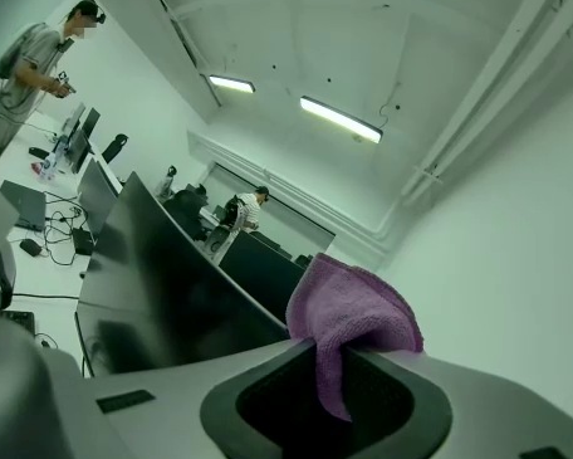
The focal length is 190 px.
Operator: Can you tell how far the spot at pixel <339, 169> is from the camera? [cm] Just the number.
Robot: 357.1
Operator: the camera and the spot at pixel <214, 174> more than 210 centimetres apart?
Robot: Yes.
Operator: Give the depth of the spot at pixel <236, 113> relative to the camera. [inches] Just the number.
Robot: 185.2
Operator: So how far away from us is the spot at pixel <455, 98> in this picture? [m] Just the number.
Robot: 1.305
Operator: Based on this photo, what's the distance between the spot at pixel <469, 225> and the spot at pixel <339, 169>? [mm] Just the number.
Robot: 2821
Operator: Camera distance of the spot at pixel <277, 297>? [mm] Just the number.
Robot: 592
